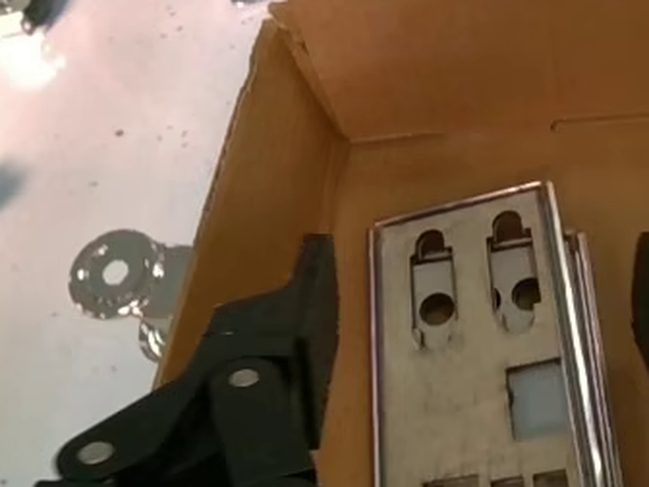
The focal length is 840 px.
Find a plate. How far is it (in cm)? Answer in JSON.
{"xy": [495, 401], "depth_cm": 18.4}
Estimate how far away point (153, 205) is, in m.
0.398
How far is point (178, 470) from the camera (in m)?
0.111
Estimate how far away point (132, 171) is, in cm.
41.4
